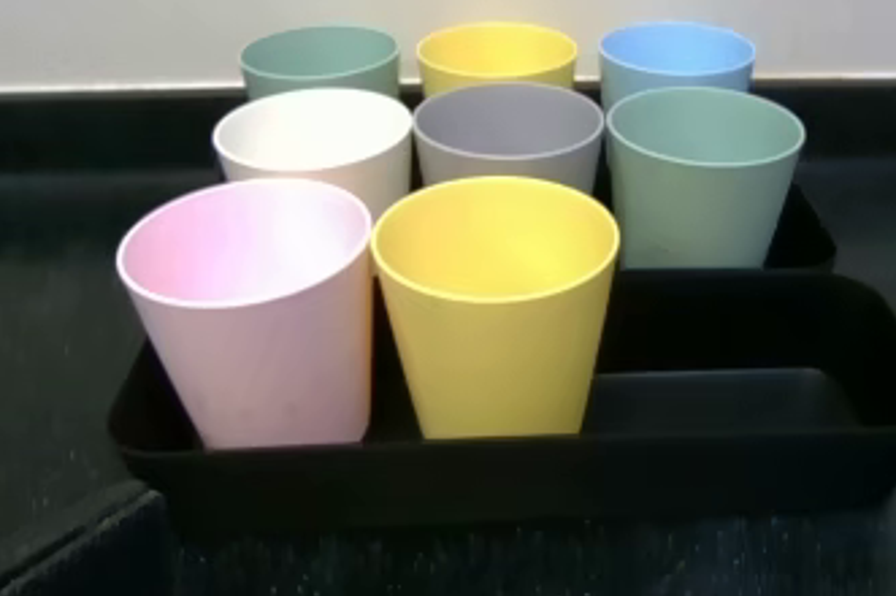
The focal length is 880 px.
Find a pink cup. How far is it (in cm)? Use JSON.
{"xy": [244, 256], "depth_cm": 28.8}
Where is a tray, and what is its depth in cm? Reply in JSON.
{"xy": [767, 399], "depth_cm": 33.1}
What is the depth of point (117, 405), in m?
0.266
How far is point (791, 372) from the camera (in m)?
0.342
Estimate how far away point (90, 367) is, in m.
0.351
